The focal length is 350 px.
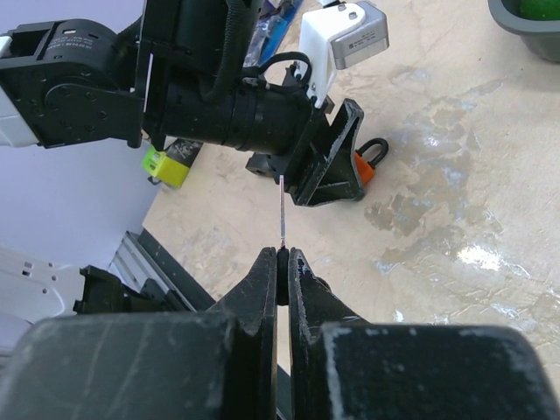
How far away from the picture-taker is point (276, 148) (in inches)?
11.28

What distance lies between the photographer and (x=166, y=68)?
217 mm

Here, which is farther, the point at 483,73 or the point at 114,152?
the point at 114,152

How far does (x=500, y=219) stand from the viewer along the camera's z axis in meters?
0.265

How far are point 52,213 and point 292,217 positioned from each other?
0.503m

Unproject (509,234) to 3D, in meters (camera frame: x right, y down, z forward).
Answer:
(0.168, 0.014, 0.257)

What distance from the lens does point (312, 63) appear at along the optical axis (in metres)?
0.254

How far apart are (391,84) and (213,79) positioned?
0.238 meters

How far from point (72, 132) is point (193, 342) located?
0.240 metres

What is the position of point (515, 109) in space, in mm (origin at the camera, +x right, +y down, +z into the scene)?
(192, -89, 286)

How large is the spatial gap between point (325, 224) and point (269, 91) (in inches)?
6.55

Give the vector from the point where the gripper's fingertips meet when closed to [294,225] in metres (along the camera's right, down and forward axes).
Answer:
(0.010, -0.006, 0.265)

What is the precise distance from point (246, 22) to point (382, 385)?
0.221 meters

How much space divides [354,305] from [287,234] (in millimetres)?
129

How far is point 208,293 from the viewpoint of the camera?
1.580 feet

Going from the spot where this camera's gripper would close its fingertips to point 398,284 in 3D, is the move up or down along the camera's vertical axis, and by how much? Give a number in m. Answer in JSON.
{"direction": "down", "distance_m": 0.043}

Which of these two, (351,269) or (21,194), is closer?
(351,269)

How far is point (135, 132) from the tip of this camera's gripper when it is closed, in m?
0.148

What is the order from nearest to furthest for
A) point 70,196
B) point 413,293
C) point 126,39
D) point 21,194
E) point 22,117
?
1. point 22,117
2. point 126,39
3. point 413,293
4. point 21,194
5. point 70,196

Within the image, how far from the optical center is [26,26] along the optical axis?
8.82 inches

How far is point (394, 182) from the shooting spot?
342 mm

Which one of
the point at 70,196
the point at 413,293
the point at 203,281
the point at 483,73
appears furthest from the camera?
the point at 70,196

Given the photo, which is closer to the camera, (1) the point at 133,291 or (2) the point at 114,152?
(1) the point at 133,291

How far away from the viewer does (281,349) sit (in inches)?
14.26

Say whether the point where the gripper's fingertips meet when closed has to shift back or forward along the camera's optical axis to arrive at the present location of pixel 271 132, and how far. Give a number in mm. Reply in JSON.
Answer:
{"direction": "forward", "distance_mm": 123}

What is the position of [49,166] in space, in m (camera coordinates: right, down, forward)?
(-0.433, -0.089, 0.620)

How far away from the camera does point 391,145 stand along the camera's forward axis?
14.15 inches
